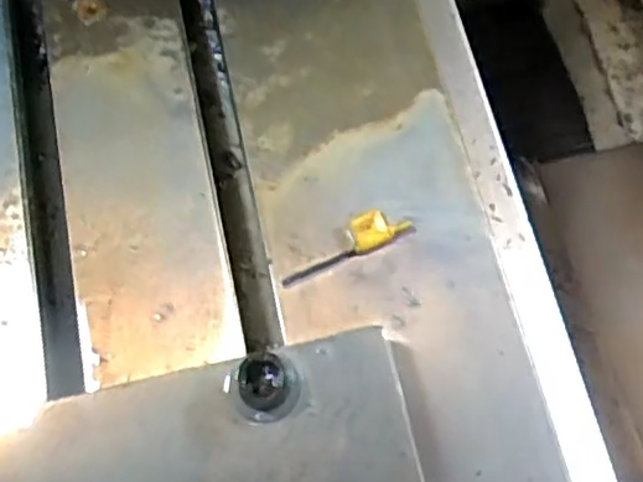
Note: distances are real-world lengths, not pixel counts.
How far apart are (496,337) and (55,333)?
221 mm

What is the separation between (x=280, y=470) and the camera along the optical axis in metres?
0.34

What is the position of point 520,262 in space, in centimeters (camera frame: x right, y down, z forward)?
(12.8, 1.3, 49.0)

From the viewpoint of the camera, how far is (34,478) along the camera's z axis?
341 millimetres

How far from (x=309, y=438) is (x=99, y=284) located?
0.14 metres

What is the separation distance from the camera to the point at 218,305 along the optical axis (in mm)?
395

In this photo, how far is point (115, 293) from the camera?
1.311 ft

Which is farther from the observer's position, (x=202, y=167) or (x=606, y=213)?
(x=606, y=213)

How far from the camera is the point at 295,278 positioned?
39.9 centimetres

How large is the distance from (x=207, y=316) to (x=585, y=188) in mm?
518

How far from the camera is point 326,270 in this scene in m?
0.40

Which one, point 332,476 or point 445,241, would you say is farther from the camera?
point 445,241

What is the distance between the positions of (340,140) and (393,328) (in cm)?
10.9

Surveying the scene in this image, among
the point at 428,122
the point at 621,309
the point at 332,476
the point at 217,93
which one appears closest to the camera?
the point at 332,476

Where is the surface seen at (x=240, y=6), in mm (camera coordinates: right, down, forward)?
(-47, -137, 457)

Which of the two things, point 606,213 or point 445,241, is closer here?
point 445,241

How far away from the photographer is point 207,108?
1.547ft

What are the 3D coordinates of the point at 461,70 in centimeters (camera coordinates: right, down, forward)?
(9.8, -12.0, 53.9)

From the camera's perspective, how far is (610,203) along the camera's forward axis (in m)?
0.78

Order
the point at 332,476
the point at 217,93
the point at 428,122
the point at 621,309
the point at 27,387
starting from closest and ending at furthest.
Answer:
1. the point at 332,476
2. the point at 27,387
3. the point at 428,122
4. the point at 217,93
5. the point at 621,309

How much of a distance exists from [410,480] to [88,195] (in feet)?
0.73

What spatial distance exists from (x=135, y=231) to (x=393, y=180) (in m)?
0.14

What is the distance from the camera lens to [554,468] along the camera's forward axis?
0.36 meters
